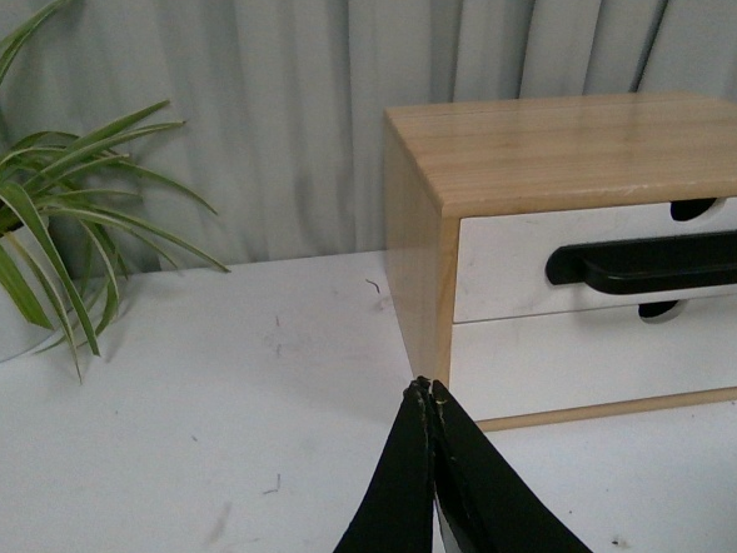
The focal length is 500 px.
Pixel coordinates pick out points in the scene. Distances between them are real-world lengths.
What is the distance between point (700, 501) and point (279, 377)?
34.6cm

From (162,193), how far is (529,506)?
0.594 metres

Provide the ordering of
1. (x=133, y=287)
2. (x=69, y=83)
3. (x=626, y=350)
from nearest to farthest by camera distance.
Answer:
(x=626, y=350), (x=69, y=83), (x=133, y=287)

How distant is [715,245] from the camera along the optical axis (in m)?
0.318

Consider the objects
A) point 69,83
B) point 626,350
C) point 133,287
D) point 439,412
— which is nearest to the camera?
point 439,412

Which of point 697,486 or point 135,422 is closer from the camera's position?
point 697,486

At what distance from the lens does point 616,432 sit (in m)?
0.403

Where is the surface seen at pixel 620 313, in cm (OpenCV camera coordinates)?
(17.9, 2.6, 35.4)

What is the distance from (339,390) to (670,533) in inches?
10.50

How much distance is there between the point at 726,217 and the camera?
1.060ft

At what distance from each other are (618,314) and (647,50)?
37.0 cm

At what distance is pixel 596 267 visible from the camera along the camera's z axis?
1.009 feet

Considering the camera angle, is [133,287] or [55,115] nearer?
[55,115]

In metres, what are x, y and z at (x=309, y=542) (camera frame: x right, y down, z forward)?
(-0.039, 0.177, 0.331)

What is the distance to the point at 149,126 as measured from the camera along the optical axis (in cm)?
53.9

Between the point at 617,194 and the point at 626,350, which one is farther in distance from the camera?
the point at 626,350

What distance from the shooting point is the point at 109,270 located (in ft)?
1.778

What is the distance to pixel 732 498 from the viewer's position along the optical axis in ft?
1.153

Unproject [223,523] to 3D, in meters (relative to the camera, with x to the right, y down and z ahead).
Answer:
(-0.100, 0.171, 0.343)

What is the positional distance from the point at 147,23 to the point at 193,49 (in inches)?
1.89

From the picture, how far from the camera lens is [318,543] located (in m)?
0.330

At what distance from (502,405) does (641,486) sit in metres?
0.111

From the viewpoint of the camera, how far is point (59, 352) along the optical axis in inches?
19.82
